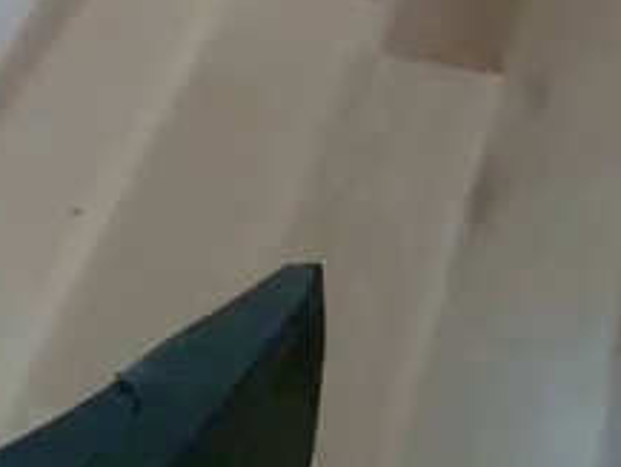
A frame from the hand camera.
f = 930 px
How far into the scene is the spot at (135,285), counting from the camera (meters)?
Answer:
Approximately 0.241 meters.
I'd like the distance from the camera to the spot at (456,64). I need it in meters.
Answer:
Depth: 0.270 meters.
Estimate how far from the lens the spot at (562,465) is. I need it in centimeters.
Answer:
Maybe 20.7 centimeters.
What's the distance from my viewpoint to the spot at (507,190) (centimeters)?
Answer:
The depth is 24.6 centimeters.
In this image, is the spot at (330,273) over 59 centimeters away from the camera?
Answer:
no
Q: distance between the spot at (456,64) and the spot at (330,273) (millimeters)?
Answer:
Just about 77 millimeters.
